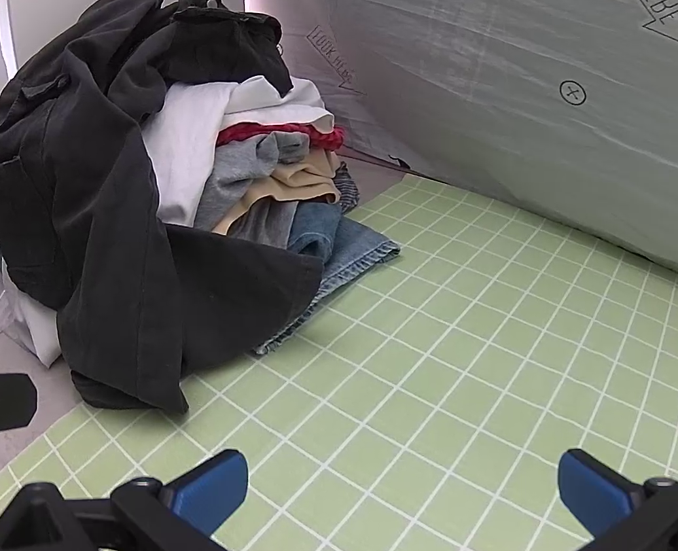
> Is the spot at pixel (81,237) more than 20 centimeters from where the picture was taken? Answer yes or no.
yes
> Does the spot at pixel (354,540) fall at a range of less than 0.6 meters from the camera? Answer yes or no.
yes
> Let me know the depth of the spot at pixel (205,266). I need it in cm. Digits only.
39.7
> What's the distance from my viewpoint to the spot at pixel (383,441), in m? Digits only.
0.345
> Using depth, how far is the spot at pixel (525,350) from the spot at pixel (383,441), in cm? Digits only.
16.4
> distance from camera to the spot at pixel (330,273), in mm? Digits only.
498
